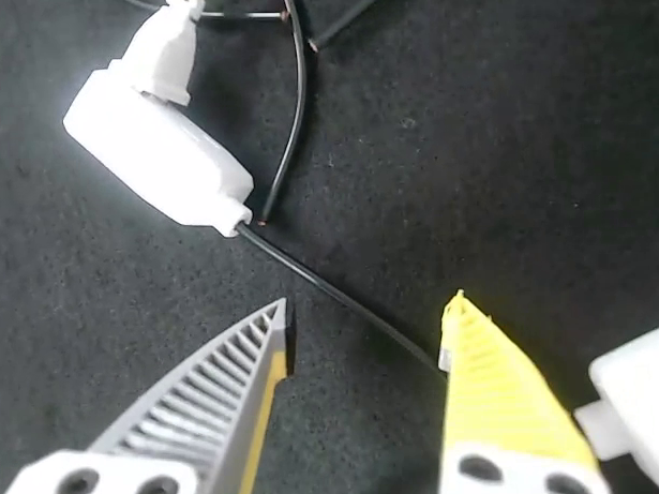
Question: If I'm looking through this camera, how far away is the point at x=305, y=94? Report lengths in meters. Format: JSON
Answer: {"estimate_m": 0.146}

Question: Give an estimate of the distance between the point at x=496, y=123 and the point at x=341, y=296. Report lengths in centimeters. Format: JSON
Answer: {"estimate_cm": 6.2}

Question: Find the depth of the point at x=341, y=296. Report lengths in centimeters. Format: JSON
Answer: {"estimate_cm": 13.5}

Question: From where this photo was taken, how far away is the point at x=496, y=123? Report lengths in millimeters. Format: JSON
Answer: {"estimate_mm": 132}

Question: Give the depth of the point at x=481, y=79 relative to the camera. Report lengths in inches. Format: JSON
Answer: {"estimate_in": 5.2}

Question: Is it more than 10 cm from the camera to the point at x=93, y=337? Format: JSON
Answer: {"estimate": true}

